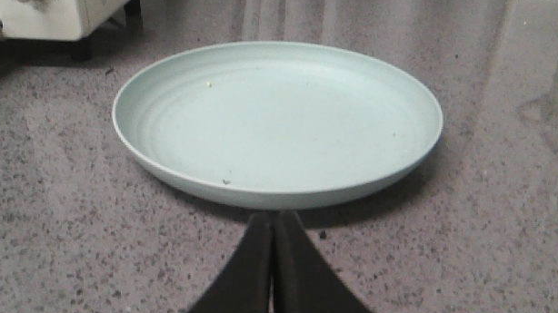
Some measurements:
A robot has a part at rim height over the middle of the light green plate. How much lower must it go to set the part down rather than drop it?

24 mm

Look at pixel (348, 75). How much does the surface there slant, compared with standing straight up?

52°

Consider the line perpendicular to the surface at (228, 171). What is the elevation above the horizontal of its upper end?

89°

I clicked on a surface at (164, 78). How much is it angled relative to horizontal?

55°

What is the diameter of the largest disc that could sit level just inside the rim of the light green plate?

195 mm

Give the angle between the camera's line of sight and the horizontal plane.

34°

